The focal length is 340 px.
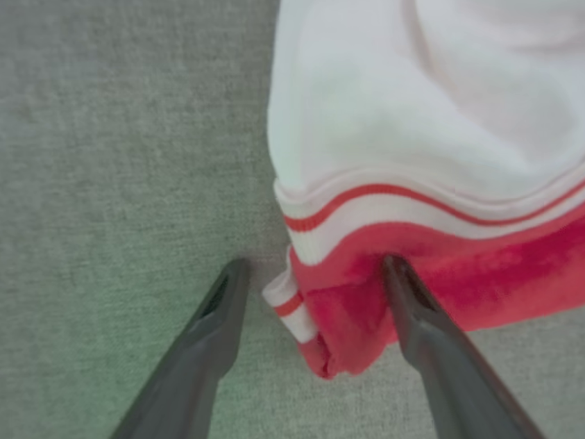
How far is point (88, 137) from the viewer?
0.088 metres

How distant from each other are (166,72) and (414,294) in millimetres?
82

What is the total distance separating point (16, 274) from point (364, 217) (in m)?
0.093

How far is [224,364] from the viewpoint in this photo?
7.8cm

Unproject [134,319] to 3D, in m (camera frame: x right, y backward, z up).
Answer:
(-0.042, -0.095, -0.027)

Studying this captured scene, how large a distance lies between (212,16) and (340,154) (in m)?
0.046

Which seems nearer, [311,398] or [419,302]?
[419,302]

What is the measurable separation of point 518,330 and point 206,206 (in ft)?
0.355

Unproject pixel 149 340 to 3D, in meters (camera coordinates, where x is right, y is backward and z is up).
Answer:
(-0.039, -0.097, -0.033)

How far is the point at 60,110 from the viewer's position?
0.087 m

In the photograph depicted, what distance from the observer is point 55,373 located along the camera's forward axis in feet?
0.322

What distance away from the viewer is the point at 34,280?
0.306ft

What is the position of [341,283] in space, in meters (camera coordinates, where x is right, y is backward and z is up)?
(0.014, -0.096, -0.018)

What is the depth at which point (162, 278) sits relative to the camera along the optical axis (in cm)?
9.3

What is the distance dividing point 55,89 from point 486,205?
0.383 feet

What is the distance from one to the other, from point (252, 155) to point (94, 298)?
0.056 m

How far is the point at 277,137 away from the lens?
0.085m

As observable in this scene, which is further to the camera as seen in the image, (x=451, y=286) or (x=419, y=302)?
(x=451, y=286)

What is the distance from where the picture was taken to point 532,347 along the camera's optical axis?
4.32 inches

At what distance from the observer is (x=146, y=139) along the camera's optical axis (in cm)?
8.8
